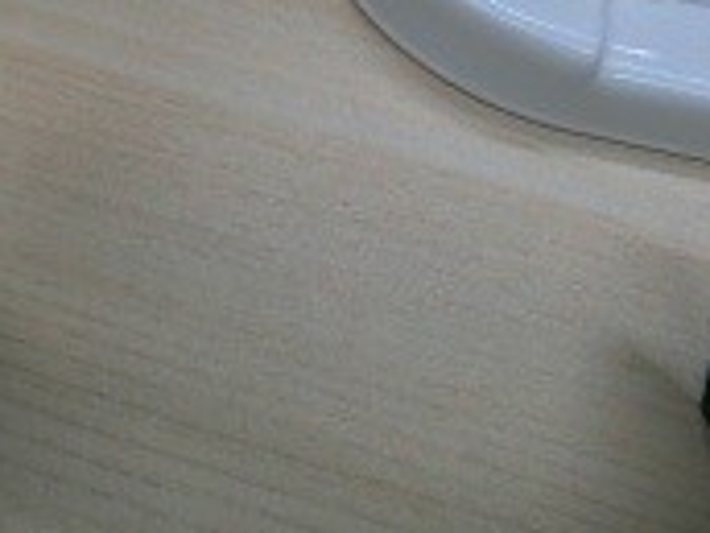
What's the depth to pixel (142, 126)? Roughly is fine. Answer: That's 11 cm.
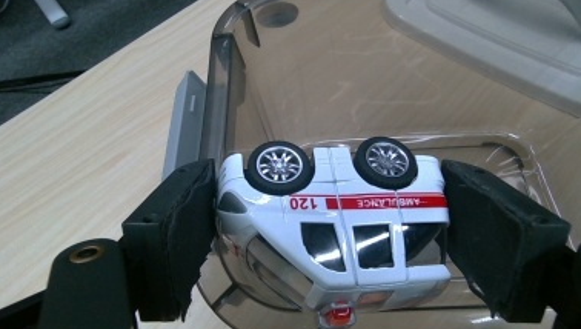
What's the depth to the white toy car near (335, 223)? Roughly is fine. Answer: That's 8 cm.
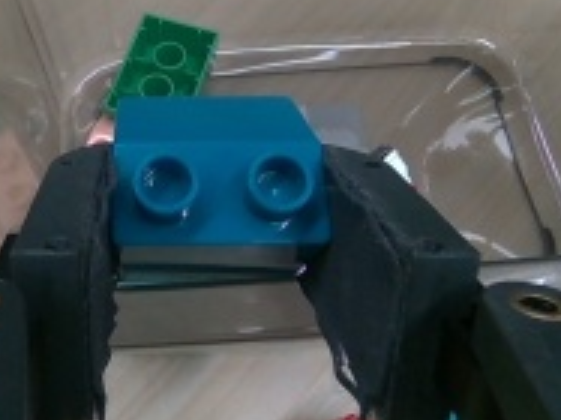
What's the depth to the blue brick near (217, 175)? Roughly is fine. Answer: That's 10 cm.
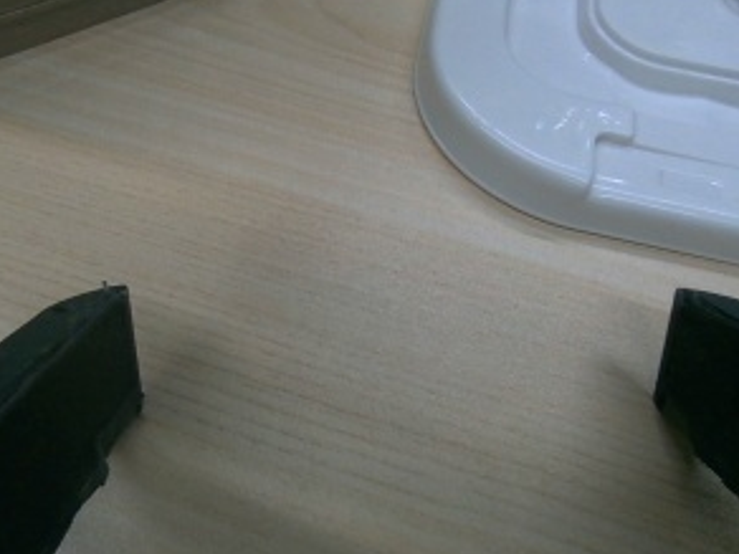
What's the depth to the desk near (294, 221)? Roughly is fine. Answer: That's 11 cm.
